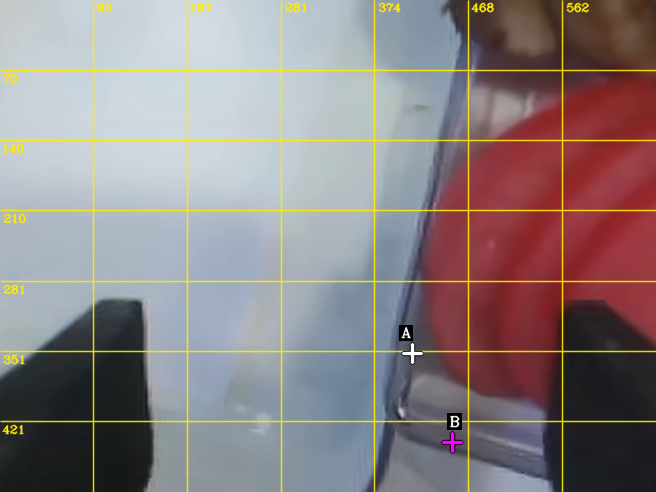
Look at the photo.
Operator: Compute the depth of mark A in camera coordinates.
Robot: 9.4 in
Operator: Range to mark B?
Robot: 9.3 in
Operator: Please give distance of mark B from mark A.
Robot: 0.9 in
